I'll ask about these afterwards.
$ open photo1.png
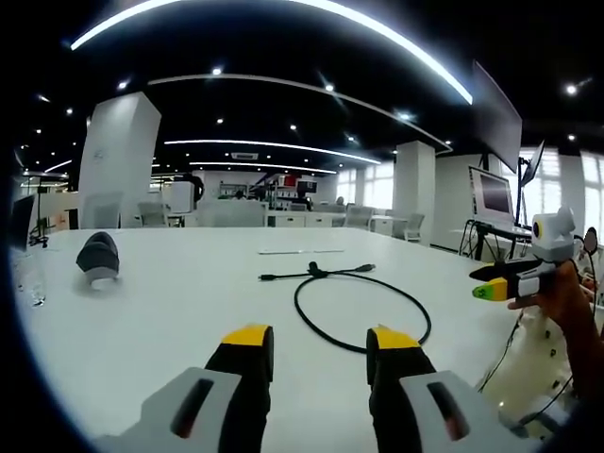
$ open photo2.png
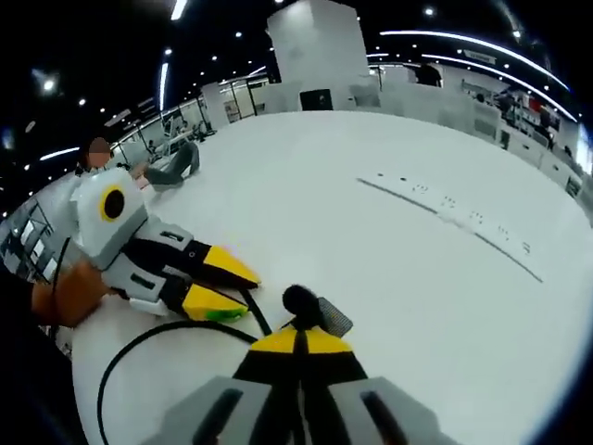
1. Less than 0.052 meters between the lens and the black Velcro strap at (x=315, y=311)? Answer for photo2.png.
nope
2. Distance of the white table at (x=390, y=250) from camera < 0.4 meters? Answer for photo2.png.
yep
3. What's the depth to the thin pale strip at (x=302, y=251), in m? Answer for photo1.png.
That's 0.65 meters.
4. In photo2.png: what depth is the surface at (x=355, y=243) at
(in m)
0.18 meters from the camera.
